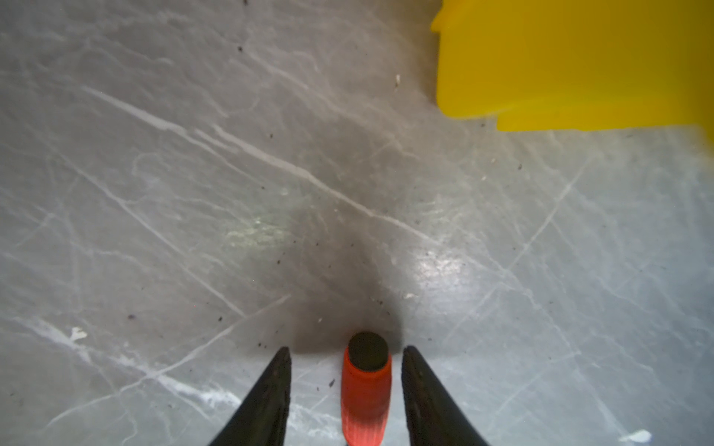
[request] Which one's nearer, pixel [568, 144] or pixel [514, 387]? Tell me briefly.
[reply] Looks like pixel [568, 144].
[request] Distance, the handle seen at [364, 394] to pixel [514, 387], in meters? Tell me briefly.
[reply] It comes to 0.070 m.
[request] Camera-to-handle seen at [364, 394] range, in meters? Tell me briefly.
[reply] The camera is 0.091 m from the handle seen at [364, 394].
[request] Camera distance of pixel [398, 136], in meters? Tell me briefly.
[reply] 0.081 m, roughly.
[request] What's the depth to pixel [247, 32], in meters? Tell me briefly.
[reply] The depth is 0.074 m.
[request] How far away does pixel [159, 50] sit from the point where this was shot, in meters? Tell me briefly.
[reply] Estimated at 0.076 m.
